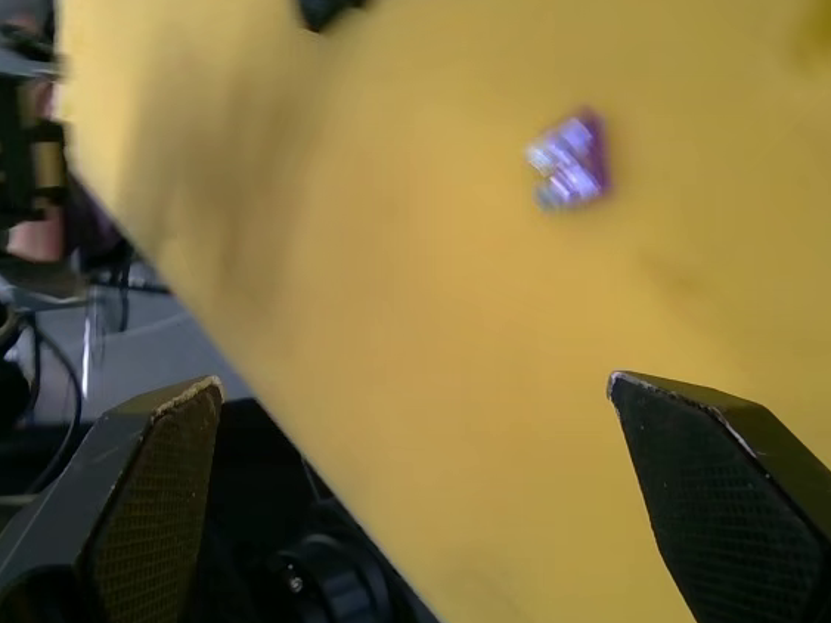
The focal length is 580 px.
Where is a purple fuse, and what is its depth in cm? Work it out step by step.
Pixel: (567, 157)
Opposite edges: (560, 124), (579, 206)
Size in pixels = √((579 − 560)² + (206 − 124)²) = 84 px
True size ≈ 1.9 cm
Depth = focal length × true size / size in pixels = 580 × 1.9 / 84 = 13.1 cm
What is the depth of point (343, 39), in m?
0.21
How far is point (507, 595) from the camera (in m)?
0.16
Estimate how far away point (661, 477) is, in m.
0.09
